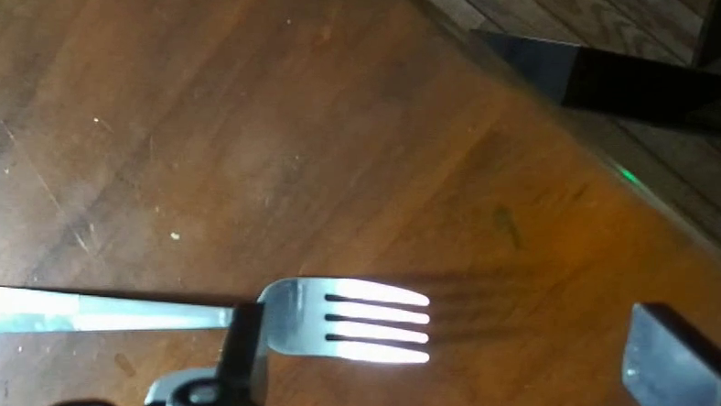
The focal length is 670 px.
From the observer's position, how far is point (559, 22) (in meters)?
0.998

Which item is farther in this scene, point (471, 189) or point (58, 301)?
point (58, 301)

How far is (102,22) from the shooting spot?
0.837 ft

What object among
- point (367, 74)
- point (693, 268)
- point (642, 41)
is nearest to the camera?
point (693, 268)

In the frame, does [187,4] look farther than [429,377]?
Yes

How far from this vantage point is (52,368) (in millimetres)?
256

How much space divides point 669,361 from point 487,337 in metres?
0.084

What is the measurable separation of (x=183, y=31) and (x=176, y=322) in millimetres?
107

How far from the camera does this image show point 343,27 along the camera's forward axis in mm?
237

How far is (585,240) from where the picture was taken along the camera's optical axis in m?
0.219

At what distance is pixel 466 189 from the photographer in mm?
227

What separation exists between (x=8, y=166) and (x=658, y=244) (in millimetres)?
239

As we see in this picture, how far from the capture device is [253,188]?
24.2cm

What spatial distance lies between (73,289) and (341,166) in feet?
0.384

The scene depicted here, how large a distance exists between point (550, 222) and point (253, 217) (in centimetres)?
10.2

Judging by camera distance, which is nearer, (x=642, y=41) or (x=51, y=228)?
(x=51, y=228)

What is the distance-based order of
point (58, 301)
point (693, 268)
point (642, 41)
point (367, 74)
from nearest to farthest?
point (693, 268) → point (367, 74) → point (58, 301) → point (642, 41)

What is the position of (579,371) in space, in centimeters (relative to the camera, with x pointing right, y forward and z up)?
(7.0, 21.7, -5.4)

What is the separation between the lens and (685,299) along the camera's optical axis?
212 millimetres

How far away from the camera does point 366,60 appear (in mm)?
235

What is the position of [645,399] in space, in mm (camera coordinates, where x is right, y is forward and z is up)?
(64, 153, -45)

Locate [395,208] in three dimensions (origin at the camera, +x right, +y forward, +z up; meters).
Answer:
(0.012, 0.232, -0.002)

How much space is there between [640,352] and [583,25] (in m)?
0.919
